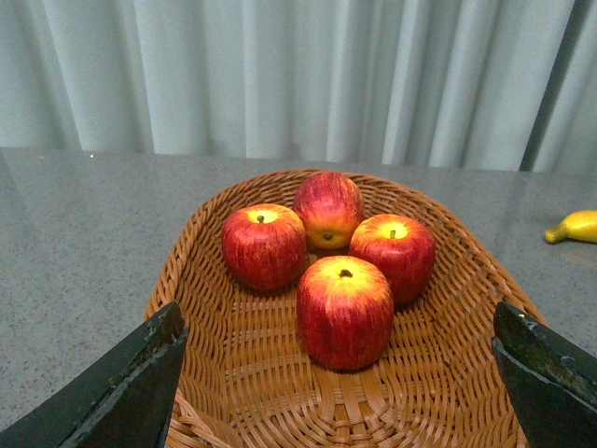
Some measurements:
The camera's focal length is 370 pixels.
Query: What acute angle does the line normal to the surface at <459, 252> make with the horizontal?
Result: 29°
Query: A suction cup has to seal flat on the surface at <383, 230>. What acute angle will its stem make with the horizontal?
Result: 80°
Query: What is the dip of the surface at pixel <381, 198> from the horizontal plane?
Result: 62°
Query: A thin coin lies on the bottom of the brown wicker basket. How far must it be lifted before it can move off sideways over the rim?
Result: 5.6 centimeters
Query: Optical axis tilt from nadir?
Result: 61°
